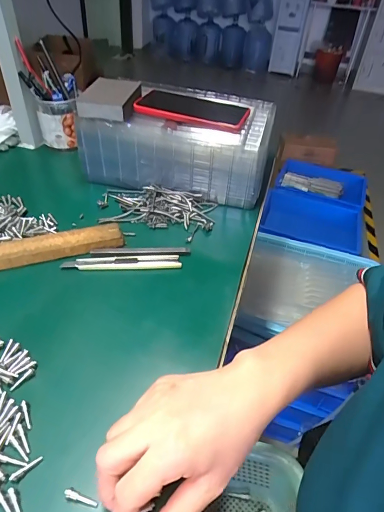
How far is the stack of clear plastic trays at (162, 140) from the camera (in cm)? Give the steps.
Edges: (75, 123), (267, 156)
True size ≈ 31.8 cm
Size in the image = sqrt((267 - 75)^2 + (156 - 123)^2) = 195 px
Focal length ≈ 360 px
Distance from the camera = focal length * true size / size in the image = 360 * 31.8 / 195 = 58.7 cm
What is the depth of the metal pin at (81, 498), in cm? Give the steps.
Edges: (64, 492), (98, 506)
True size ≈ 2.7 cm
Size in the image = sqrt((98 - 64)^2 + (506 - 492)^2) = 37 px
Distance from the camera = focal length * true size / size in the image = 360 * 2.7 / 37 = 26.3 cm
